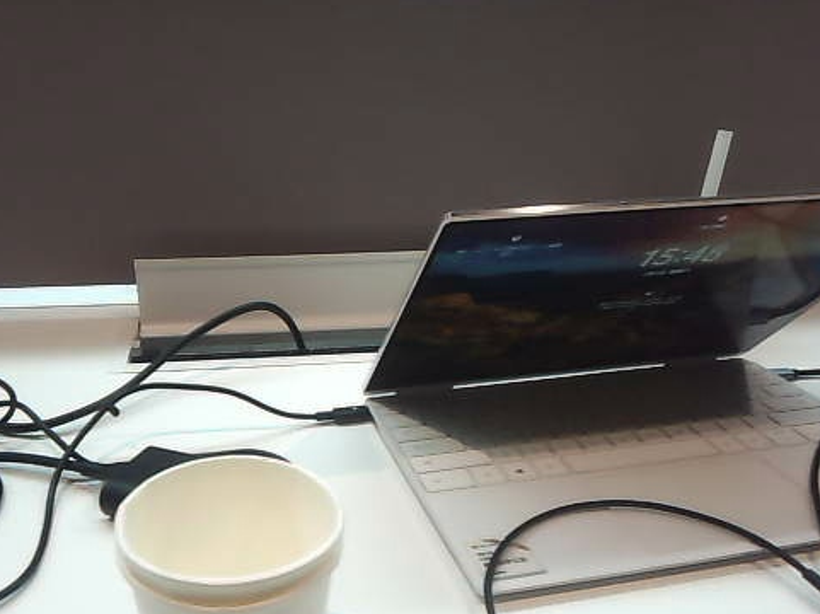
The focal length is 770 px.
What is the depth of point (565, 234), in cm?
37.1
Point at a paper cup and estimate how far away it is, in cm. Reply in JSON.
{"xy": [234, 587], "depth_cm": 22.3}
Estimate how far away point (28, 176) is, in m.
0.643
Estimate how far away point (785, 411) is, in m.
0.504
